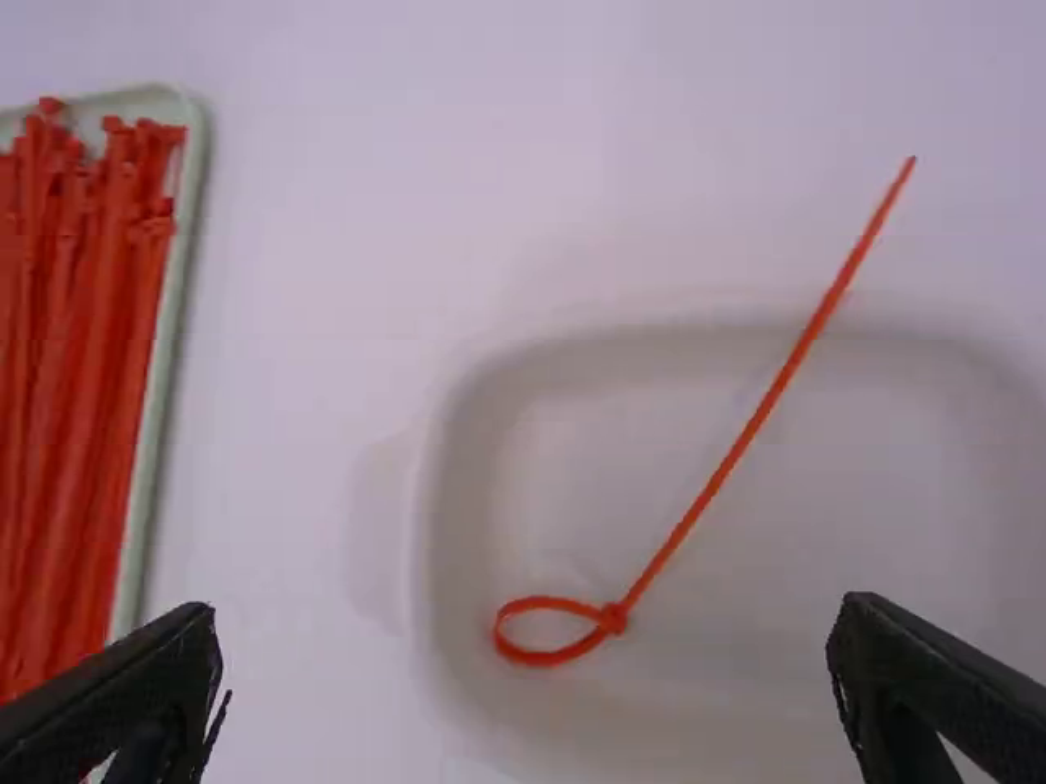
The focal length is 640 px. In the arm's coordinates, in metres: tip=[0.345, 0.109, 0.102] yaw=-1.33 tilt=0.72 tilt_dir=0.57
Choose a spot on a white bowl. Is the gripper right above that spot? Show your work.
White bowl: pixel (443, 492)
Going straight down, the gripper lands at: (638, 581)
Gap right in the picture ≈ -0.059 m
Gap up in the picture ≈ 0.030 m
Picture right, in the arm's axes = (cos(yaw), sin(yaw)) = (cos(-1.33), sin(-1.33)) = (0.238, -0.971)
Picture up, in the arm's axes = (-sin(yaw), cos(yaw)) = (0.971, 0.238)
Move = gap right × picture right + gap up × picture up = -0.059 × (0.238, -0.971) + 0.030 × (0.971, 0.238) = (0.015, 0.064) m
Target = tip + move = (0.345, 0.109) + (0.015, 0.064) = (0.360, 0.173) m
Length of the move = √(0.015² + 0.064²) = 0.066 m
Lined up (within 0.02 m)? 0.066 ≥ 0.02, so no
